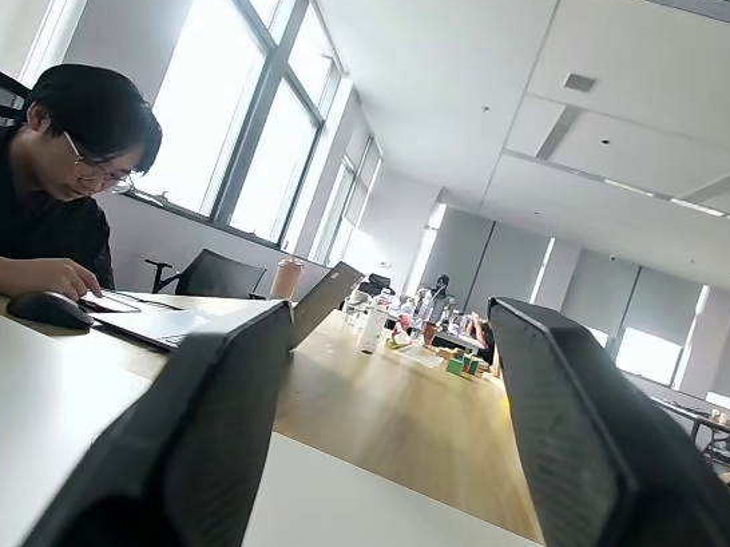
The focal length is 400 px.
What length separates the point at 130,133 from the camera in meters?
0.82

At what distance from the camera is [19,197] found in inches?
32.45

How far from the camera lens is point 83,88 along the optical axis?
2.597 feet

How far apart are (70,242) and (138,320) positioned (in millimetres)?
298

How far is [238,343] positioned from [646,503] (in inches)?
2.60

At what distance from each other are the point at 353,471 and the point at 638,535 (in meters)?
0.44

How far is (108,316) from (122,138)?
34.0 cm

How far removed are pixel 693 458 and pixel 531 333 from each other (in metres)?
0.03

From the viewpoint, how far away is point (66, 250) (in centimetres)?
91.6

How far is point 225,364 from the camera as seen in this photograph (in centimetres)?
6.8

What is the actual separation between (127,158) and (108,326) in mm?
344

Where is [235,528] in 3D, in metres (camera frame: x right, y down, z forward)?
(-0.023, 0.046, 0.072)

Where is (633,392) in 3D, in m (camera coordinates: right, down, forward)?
(0.042, 0.019, 0.061)

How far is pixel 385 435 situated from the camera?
0.62m

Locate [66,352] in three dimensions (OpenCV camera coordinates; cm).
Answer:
(-37.1, 9.9, 51.4)

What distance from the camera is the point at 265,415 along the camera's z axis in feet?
0.29

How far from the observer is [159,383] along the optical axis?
0.207 feet

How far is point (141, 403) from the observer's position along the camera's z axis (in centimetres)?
6.1
